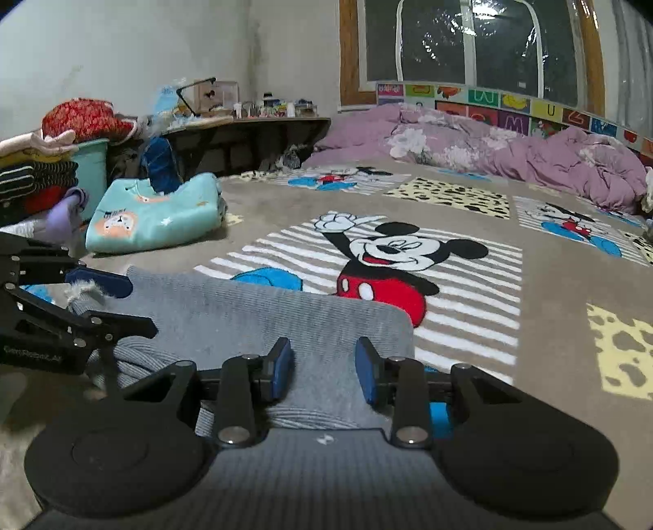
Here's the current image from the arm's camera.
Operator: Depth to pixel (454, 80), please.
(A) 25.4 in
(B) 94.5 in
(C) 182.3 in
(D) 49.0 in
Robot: D
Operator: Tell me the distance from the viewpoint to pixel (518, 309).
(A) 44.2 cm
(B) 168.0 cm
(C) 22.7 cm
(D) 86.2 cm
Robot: C
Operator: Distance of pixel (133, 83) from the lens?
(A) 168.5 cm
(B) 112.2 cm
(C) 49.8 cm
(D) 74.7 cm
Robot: B
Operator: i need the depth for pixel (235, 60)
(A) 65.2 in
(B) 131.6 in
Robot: A
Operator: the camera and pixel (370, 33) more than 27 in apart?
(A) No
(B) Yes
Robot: B
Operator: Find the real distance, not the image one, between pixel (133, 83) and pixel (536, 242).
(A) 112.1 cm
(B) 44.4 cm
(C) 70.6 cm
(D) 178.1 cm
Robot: D
